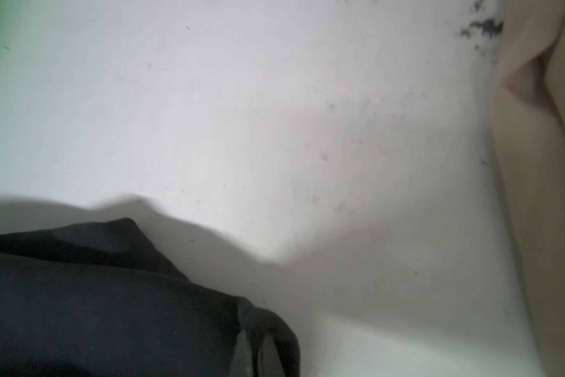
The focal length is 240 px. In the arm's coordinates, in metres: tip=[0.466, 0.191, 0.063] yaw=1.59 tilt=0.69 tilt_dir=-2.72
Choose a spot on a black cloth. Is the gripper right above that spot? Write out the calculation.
Black cloth: at (67, 327)
Where the gripper would land: (275, 313)
Offset right in the picture ≈ -0.106 m
Offset up in the picture ≈ -0.005 m
Picture right, in the arm's axes = (cos(yaw), sin(yaw)) = (cos(1.59), sin(1.59)) = (-0.019, 1.000)
Picture up, in the arm's axes = (-sin(yaw), cos(yaw)) = (-1.000, -0.019)
Move = offset right × picture right + offset up × picture up = -0.106 × (-0.019, 1.000) + (-0.005) × (-1.000, -0.019) = (0.007, -0.106) m
Target = tip + move = (0.466, 0.191) + (0.007, -0.106) = (0.473, 0.085) m
Length of the move = √(0.007² + (-0.106)²) = 0.106 m
Lined up (within 0.02 m)? 0.106 ≥ 0.02, so no
